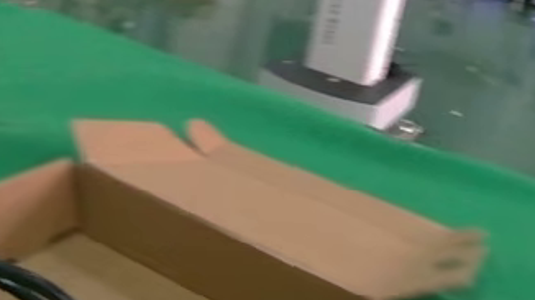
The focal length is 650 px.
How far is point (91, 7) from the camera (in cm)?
412.5
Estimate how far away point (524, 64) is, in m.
4.504
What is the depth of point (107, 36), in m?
0.922
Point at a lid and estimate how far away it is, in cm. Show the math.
Position in the image: (332, 230)
Opposite edges: (74, 125), (465, 281)
Size in the image = √((465 - 74)² + (281 - 125)²) = 421 px
Physical size ≈ 31.1 cm
Distance from the camera = focal length · physical size / size in the image = 650 · 31.1 / 421 = 48.0 cm
